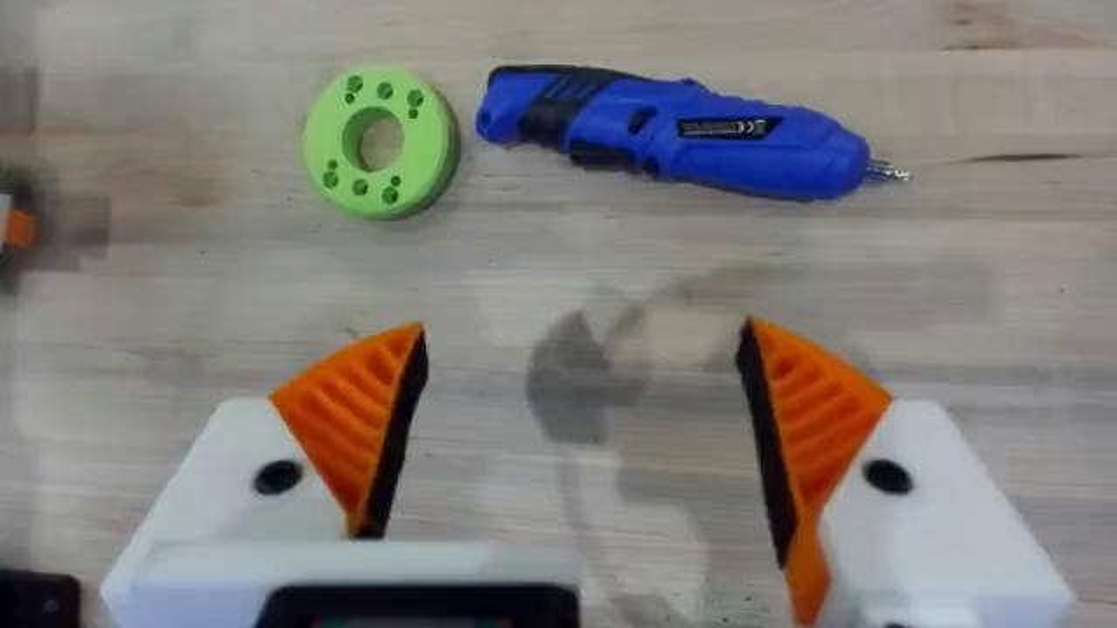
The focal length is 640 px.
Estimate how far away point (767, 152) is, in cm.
31.2
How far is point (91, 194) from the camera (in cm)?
41.3
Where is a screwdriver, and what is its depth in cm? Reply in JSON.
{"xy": [665, 129], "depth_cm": 31.8}
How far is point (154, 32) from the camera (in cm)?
40.8
